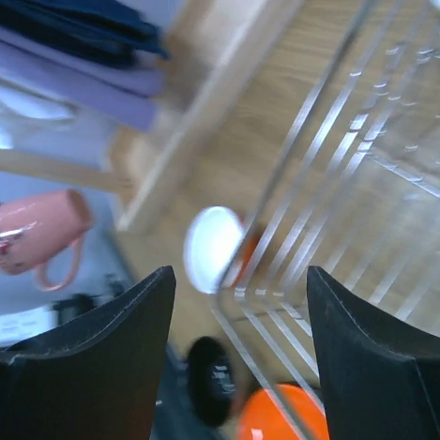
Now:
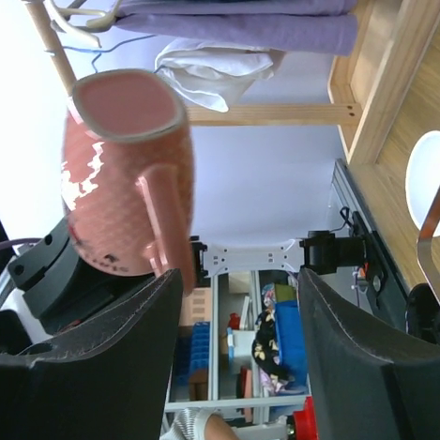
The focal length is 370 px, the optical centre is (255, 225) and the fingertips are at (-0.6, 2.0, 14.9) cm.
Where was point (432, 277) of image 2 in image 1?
[223, 320]
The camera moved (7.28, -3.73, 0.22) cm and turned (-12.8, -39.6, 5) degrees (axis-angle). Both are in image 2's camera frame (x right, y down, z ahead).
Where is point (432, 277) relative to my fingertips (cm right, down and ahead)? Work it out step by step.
Match in image 1: (223, 320)
Lens distortion: small
With the camera's turn undone = (223, 320) rotated by (12.8, 39.6, -5) degrees = (514, 233)
Disparity in x = 514 − 432 = 82 px
Pixels from centre = 514 − 255 = 259 px
Depth = (focal length × move right − pixels from centre × move ahead) ÷ disparity = (370 × 7.28 − 259 × 0.22) ÷ 82 = (2693.6 − 56.98) ÷ 82 = 2636.62 ÷ 82 = 32.2 cm
Right of the camera ≈ 15.5 cm
Down from the camera ≈ 4.6 cm
Offset = (right, down, depth) − fingertips = (15.5, 4.6, 32.2) − (-0.6, 2.0, 14.9) = (16.1, 2.6, 17.3) cm
If I closed now, would that point be between the fingertips? no
